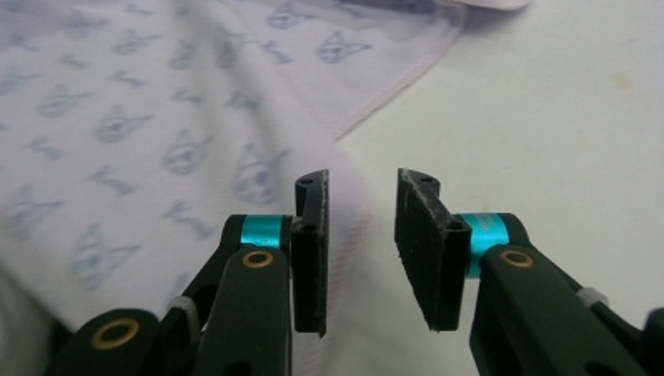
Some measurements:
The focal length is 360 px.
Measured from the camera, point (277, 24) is 231 millimetres away.
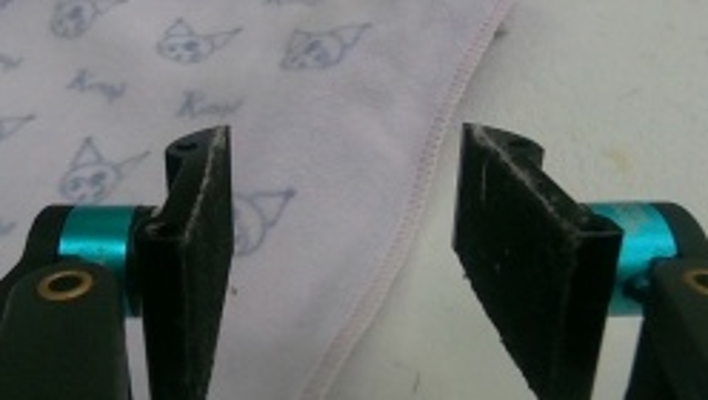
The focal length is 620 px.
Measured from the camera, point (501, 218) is 90 millimetres away.
